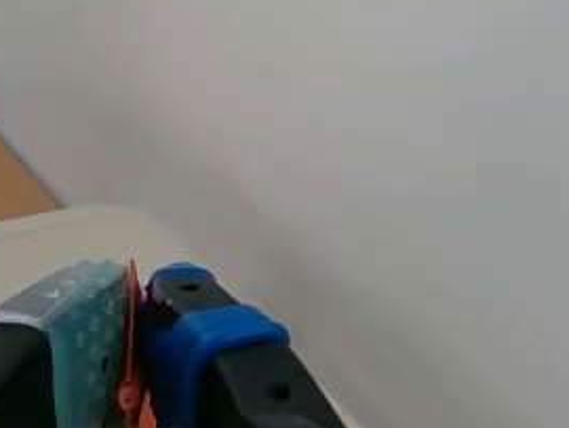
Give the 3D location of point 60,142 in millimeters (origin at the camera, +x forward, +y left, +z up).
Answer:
(1011, 278, 88)

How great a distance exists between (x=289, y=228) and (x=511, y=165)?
232 mm

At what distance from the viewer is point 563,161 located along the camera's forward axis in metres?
0.61

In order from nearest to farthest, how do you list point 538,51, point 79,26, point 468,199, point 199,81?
1. point 538,51
2. point 468,199
3. point 199,81
4. point 79,26

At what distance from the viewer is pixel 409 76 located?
67.8 centimetres

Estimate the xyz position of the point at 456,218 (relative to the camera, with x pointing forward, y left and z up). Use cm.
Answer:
(67.5, -13.6, -0.4)

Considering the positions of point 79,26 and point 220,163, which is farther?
point 79,26

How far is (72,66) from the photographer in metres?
0.96

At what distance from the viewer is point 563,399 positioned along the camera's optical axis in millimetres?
640

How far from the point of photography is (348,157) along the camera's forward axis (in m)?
0.73

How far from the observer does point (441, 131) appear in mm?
668

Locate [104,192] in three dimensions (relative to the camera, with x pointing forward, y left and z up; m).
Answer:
(0.976, 0.215, 0.025)

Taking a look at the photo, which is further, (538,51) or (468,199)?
(468,199)

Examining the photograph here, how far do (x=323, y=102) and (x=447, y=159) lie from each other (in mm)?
130

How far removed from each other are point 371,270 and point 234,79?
22.8 cm

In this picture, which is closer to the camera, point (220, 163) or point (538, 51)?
point (538, 51)

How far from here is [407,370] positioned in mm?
732

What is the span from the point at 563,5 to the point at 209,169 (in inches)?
15.15

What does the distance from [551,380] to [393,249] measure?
0.17m

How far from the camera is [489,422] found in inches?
27.01

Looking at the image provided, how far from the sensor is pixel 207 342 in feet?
0.33

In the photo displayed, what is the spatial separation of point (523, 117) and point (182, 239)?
1.336ft

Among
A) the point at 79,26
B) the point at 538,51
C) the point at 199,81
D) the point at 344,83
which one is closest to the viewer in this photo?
the point at 538,51
